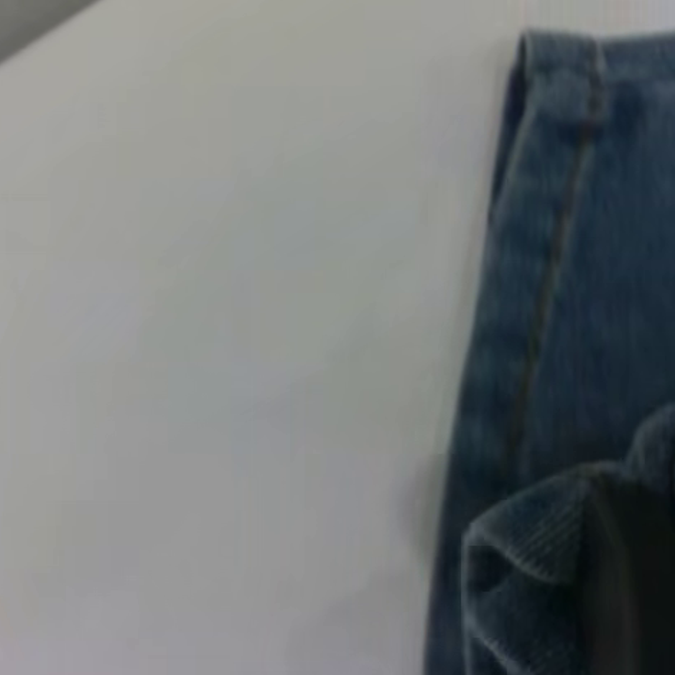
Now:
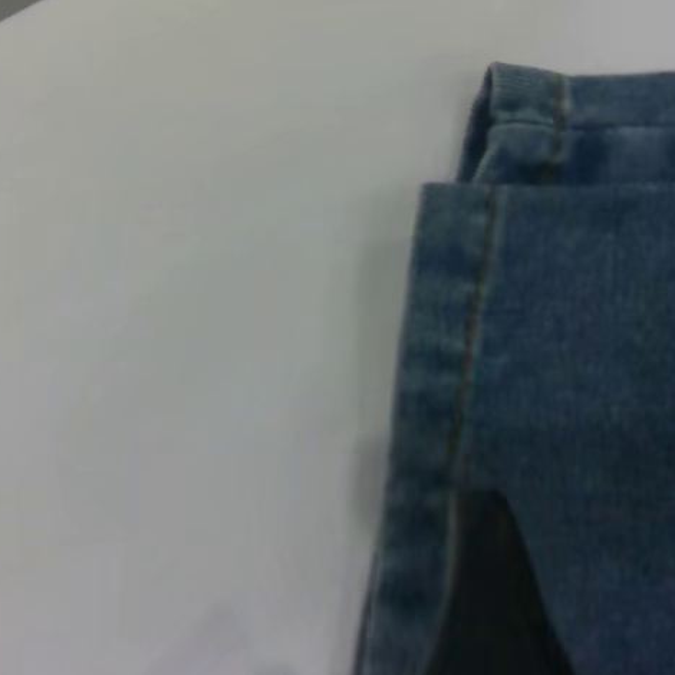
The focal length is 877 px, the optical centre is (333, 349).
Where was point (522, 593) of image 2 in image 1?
on the gripper
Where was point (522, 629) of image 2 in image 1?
on the gripper
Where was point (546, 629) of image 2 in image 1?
on the gripper
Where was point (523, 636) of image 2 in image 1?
on the gripper
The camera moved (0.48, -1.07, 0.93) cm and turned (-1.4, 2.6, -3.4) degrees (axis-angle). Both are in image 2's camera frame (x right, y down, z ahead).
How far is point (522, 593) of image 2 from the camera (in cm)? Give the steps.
Same point in image 1: it moves with the camera, so can't triangulate
Depth ≈ 9.7 cm
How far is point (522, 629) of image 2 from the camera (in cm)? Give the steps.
Same point in image 1: it moves with the camera, so can't triangulate
Depth ≈ 8.9 cm
